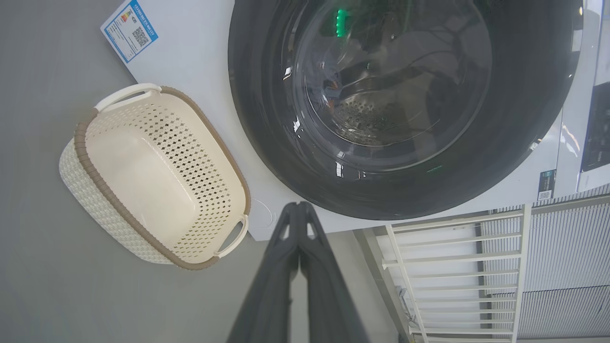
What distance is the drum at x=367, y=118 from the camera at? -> Looks like 40.8 centimeters.
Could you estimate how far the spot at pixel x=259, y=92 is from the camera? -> Around 37.2 centimeters.
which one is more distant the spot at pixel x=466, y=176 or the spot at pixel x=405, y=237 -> The spot at pixel x=405, y=237 is deeper.
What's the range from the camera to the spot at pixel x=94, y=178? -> I'd say 26.3 centimeters.
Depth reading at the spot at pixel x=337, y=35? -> Looks like 35.0 centimeters.
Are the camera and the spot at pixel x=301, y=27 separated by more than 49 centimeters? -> Nope.
